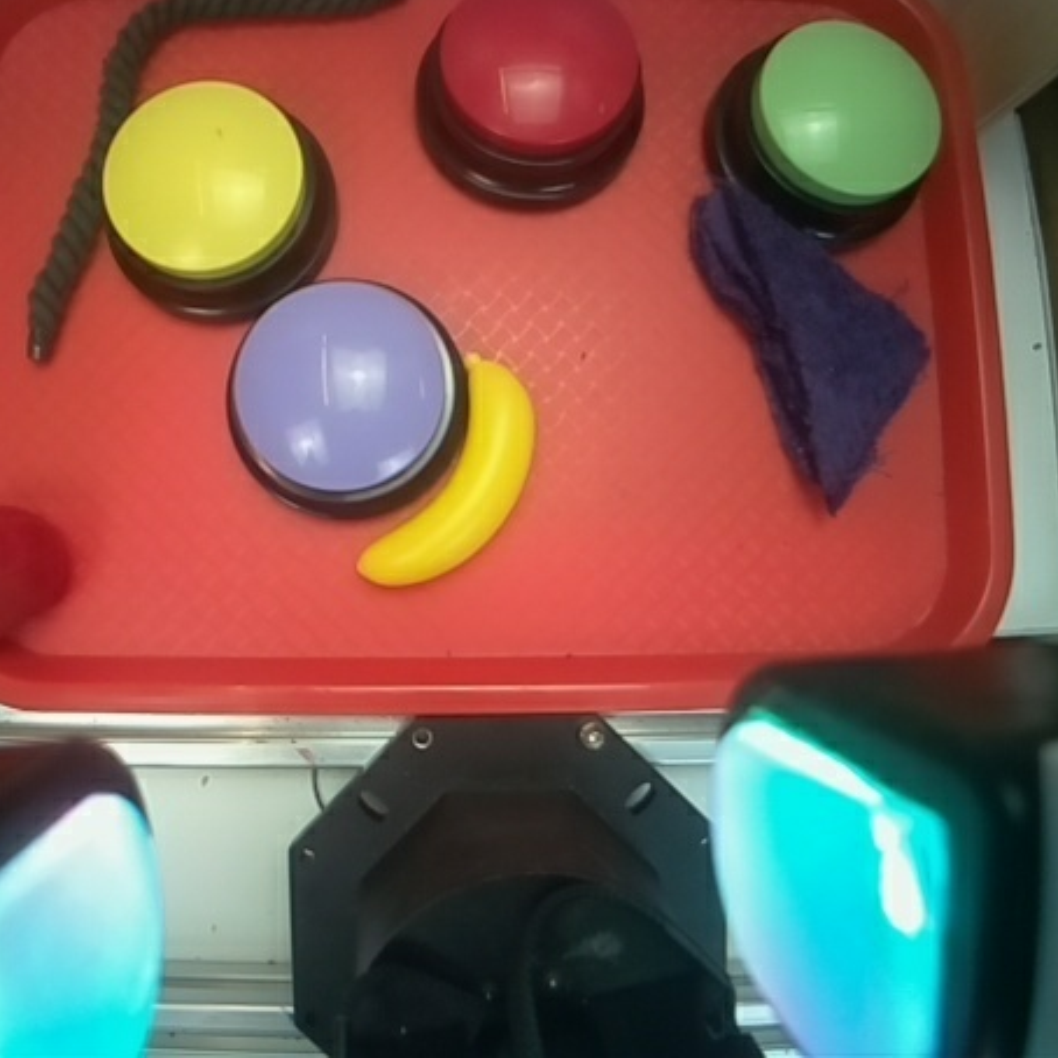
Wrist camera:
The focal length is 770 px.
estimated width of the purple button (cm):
8.1
